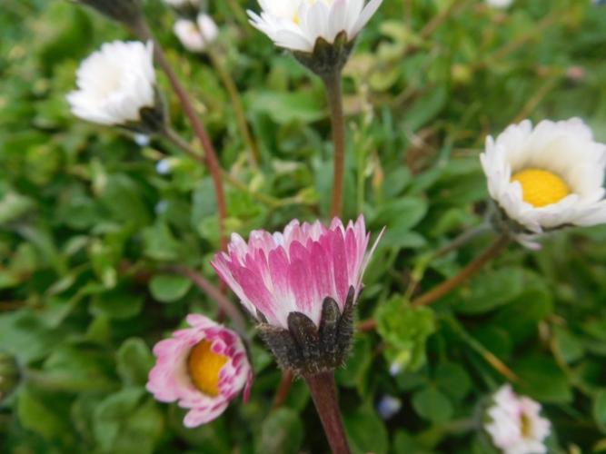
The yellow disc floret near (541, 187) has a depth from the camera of 4.5 inches.
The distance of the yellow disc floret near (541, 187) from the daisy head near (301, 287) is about 1.6 inches.
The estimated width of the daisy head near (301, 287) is 0.6 inches.
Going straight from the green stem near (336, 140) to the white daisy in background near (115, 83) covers 1.4 inches.
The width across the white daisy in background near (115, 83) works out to 0.6 inches.
